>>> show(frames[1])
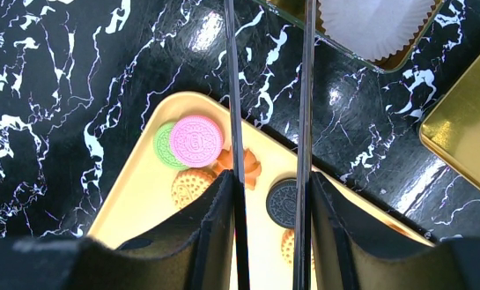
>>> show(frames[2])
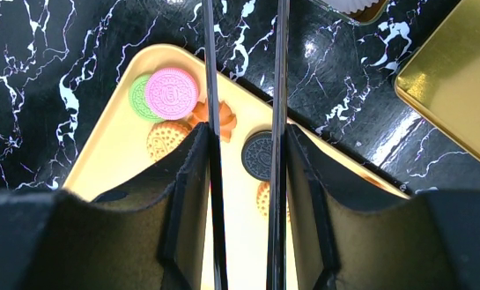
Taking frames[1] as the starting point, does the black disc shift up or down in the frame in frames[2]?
Up
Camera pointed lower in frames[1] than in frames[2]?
No
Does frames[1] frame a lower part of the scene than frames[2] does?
No
